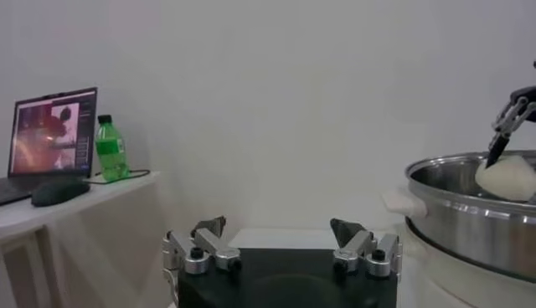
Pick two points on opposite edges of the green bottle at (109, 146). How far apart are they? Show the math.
True size ≈ 6.1 cm
Edges: (97, 150), (122, 144)
Size in the image = √((122 - 97)² + (150 - 144)²) = 26 px
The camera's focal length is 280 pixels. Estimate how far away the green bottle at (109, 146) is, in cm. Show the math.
Depth = focal length × true size / size in the image = 280 × 6.1 / 26 = 65.7 cm
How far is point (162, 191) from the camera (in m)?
0.92
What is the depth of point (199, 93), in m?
0.80
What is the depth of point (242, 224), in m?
0.85
